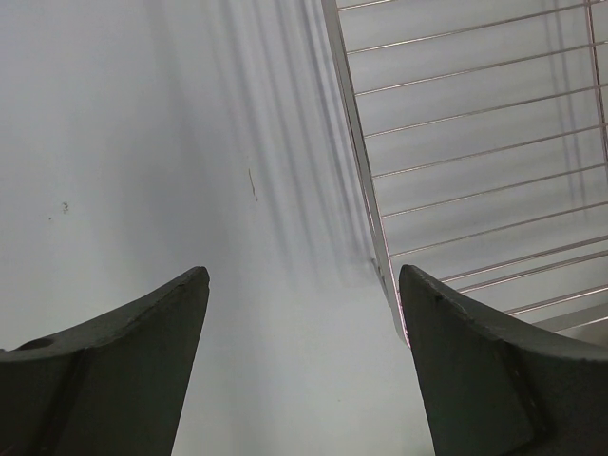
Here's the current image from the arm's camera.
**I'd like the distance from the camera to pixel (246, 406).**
0.30 m

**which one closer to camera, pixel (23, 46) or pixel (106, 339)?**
pixel (106, 339)

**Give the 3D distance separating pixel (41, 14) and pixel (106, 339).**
0.29 m

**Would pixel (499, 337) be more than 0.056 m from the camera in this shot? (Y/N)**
Y

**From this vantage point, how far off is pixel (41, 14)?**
0.26 m

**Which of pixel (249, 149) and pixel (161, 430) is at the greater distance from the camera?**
pixel (249, 149)

